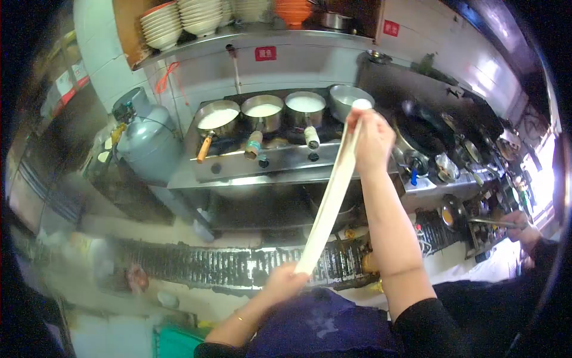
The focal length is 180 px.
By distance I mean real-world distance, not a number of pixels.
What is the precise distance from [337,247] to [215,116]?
4.001 feet

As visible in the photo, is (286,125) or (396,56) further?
(396,56)

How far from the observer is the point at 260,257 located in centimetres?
131.8

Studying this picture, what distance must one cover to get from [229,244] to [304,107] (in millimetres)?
1169

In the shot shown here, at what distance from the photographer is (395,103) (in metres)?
0.970

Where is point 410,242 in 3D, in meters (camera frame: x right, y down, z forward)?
(0.224, 0.112, 0.264)

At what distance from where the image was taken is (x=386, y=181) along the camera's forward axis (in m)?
0.277

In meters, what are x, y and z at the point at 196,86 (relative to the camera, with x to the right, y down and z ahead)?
(-0.666, -0.691, 1.123)

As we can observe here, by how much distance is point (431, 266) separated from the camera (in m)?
0.998

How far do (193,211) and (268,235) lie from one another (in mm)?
588

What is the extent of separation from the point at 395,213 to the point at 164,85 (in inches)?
56.63

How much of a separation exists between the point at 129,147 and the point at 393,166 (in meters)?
1.451

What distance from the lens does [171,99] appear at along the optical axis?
105.2 cm

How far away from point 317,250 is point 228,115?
0.675 meters

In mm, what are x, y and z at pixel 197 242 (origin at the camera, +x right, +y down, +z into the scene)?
(-717, 500, 1303)

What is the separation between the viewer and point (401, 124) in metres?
0.951

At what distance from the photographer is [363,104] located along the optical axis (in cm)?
30.1

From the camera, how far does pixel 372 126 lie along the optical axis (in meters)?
0.271

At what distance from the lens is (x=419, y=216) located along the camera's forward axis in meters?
1.395
